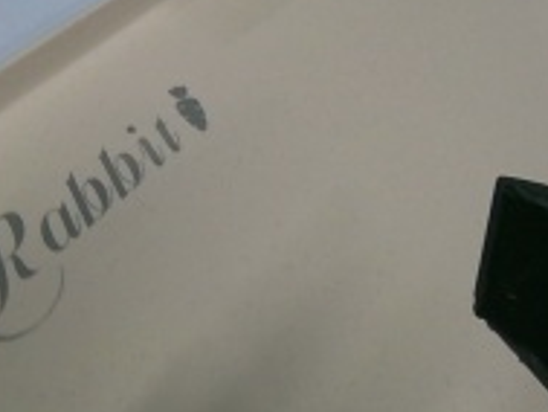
The point at (387, 311) has a depth from the camera of 0.184 m.
From the camera's viewpoint, the farther of the point at (100, 94) and the point at (158, 369) is the point at (100, 94).
The vector from the point at (158, 369) to the point at (207, 265) has a length of 0.033 m.
The point at (372, 62) is more remote from the camera than the point at (152, 111) by 0.034 m.
The point at (207, 265) appears at a camera distance of 0.179 m.
From the lens, the point at (430, 407) is about 0.171 m away.
